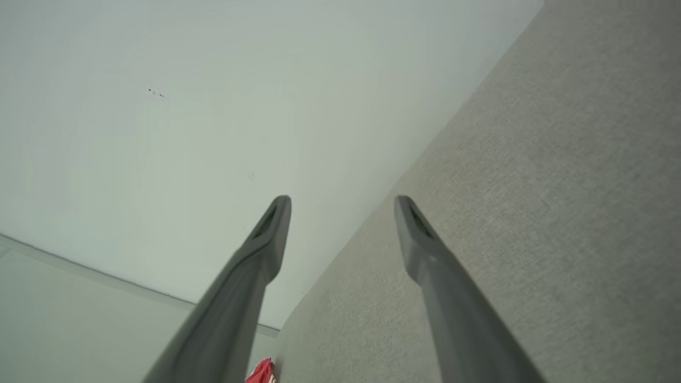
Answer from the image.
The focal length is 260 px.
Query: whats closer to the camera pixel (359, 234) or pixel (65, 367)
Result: pixel (359, 234)
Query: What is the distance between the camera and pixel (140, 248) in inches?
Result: 33.0
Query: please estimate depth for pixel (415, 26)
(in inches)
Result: 18.5
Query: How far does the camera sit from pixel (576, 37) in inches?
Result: 9.0
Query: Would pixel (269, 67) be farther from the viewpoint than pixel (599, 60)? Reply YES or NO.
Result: YES
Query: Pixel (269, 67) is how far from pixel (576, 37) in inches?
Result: 18.9
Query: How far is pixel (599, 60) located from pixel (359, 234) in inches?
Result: 14.9
